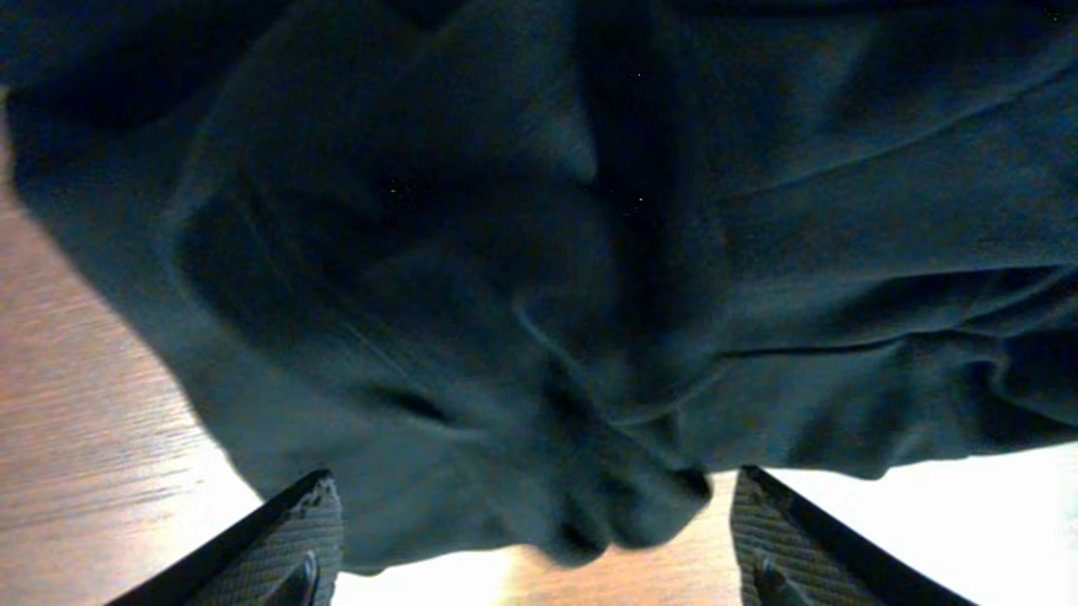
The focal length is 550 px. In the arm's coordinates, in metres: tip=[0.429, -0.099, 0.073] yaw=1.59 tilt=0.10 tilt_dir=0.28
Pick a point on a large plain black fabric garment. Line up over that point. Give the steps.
Large plain black fabric garment: at (548, 255)
Spot straight below the gripper: (531, 305)
Offset right in the picture ≈ 0.004 m
Offset up in the picture ≈ 0.014 m
Picture right, in the arm's axes = (cos(yaw), sin(yaw)) = (cos(1.59), sin(1.59)) = (-0.019, 1.000)
Picture up, in the arm's axes = (-sin(yaw), cos(yaw)) = (-1.000, -0.019)
Move = offset right × picture right + offset up × picture up = 0.004 × (-0.019, 1.000) + 0.014 × (-1.000, -0.019) = (-0.014, 0.004) m
New position = tip + move = (0.429, -0.099) + (-0.014, 0.004) = (0.415, -0.095) m
Length of the move = √((-0.014)² + 0.004²) = 0.015 m
Already lined up (within 0.02 m)? 0.015 < 0.02, so yes
